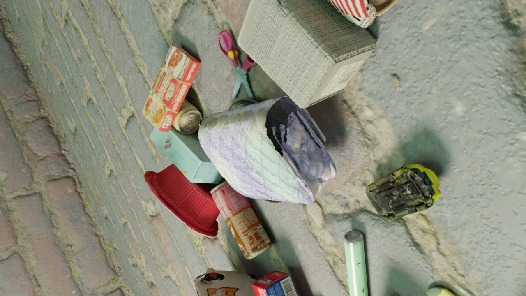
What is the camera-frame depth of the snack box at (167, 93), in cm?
72.3
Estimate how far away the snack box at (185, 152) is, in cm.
76.5
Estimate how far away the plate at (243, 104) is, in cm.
61.3
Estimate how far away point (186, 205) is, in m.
0.74
